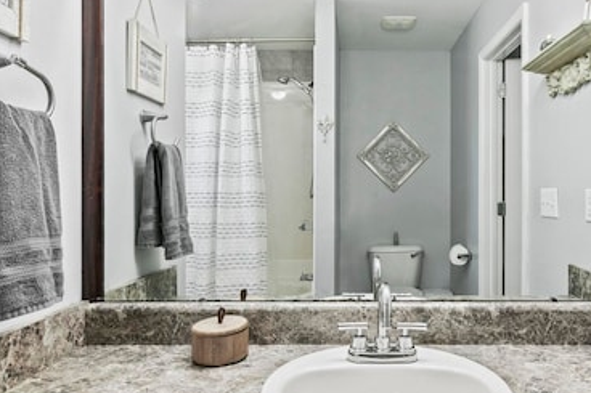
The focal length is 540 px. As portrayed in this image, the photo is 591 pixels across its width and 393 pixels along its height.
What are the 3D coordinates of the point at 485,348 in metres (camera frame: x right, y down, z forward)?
(0.45, 0.36, 1.24)

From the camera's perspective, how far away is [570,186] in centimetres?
134

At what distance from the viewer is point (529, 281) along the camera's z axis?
4.40ft

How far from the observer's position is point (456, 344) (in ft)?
4.19

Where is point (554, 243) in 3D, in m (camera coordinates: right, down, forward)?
(0.68, 0.12, 1.34)

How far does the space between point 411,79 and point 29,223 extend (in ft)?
3.01

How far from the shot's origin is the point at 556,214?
4.43ft

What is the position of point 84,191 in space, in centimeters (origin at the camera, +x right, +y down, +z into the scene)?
(-51, -1, 144)

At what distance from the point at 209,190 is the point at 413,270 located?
566mm

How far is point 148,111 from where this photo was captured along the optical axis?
58.2 inches

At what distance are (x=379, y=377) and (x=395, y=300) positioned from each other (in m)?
0.25

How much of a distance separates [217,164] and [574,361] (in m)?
0.97

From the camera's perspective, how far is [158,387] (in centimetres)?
109

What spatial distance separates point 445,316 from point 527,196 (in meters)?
0.40

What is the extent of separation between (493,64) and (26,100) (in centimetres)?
109

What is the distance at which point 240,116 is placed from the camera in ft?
4.66

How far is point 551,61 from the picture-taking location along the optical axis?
1326 mm

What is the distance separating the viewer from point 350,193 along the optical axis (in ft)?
4.63
